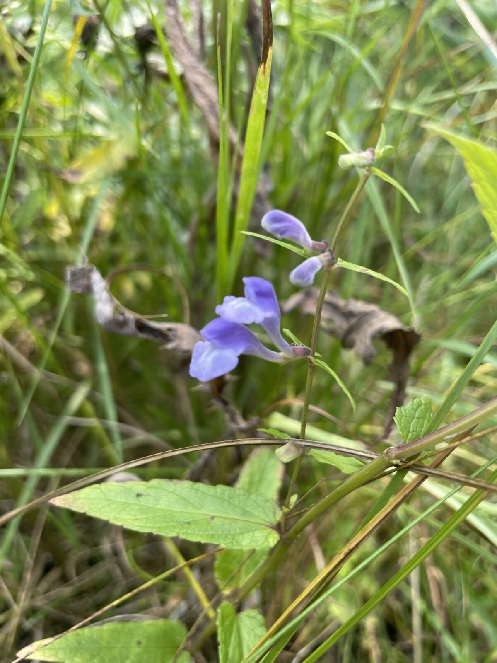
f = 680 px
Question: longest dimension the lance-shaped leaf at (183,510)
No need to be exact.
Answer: around 3 cm

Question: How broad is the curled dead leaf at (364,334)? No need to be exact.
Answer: About 1 cm.

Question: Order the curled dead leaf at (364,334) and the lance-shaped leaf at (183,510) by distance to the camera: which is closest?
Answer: That would be the lance-shaped leaf.

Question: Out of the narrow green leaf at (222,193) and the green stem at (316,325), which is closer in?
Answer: The green stem, I think.

